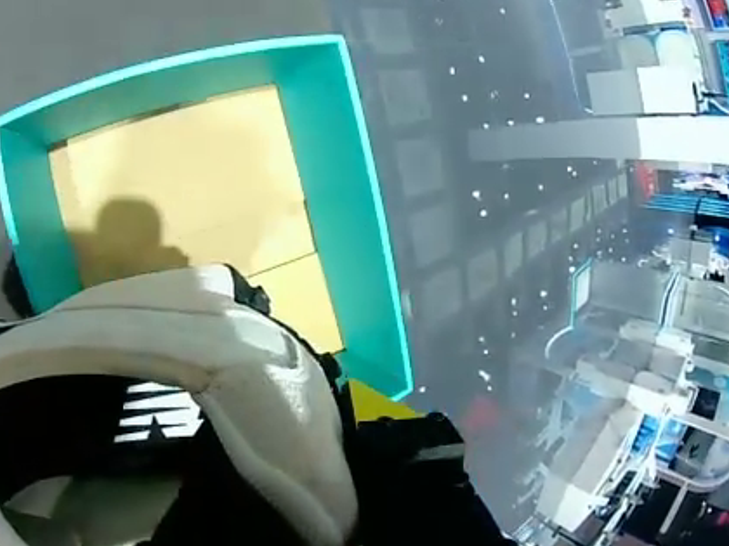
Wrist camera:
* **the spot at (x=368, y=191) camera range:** 32 centimeters
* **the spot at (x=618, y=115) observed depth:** 86 centimeters
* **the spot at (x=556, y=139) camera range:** 71 centimeters
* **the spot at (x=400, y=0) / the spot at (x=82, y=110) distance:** 47 centimeters
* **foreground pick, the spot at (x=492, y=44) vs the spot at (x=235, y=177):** The spot at (x=235, y=177)
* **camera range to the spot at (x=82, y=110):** 21 centimeters
